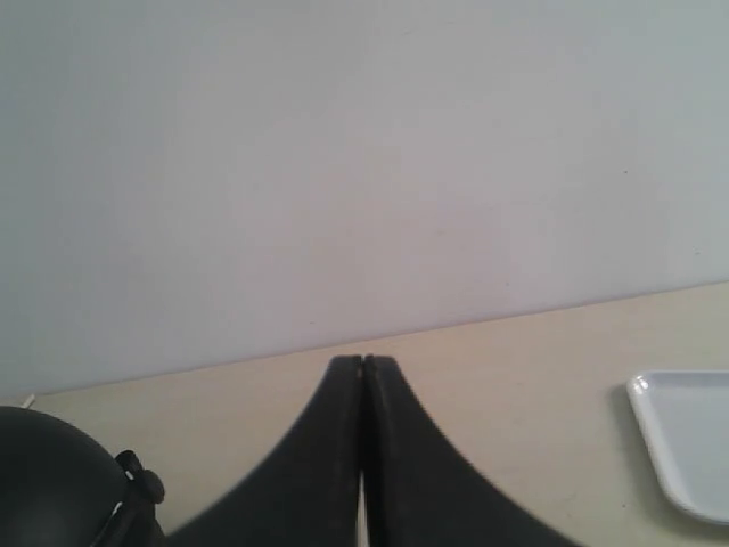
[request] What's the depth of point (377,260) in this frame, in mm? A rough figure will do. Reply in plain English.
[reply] It's roughly 650 millimeters from the lens.
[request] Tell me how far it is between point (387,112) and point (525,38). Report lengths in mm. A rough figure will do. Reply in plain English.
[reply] Approximately 153 millimeters.
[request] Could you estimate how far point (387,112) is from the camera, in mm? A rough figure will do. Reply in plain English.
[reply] Around 582 millimeters.
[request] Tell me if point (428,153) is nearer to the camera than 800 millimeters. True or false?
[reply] True
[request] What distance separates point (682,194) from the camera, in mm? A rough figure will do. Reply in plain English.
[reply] 637 millimeters, roughly.
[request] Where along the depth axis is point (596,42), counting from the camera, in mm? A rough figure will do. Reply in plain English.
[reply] It's roughly 566 millimeters from the lens.
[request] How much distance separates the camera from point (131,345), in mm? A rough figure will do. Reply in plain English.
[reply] It's about 676 millimeters away.
